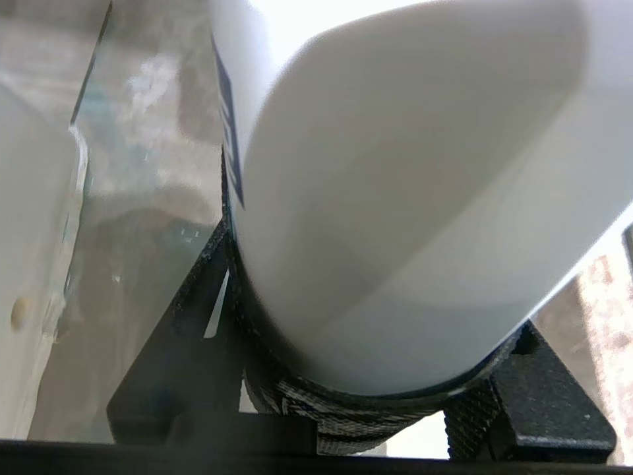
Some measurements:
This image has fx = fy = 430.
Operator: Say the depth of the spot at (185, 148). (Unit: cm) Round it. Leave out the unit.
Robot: 29
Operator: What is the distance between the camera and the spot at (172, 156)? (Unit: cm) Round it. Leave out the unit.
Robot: 28
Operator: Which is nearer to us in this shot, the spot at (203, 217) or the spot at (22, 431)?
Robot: spot at (22, 431)
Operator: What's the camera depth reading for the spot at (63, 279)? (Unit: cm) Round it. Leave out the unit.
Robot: 23
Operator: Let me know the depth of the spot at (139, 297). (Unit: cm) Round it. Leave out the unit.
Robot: 24
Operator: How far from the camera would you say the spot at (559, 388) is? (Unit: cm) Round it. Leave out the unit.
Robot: 8
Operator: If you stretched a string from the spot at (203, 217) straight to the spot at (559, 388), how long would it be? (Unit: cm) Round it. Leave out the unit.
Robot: 23
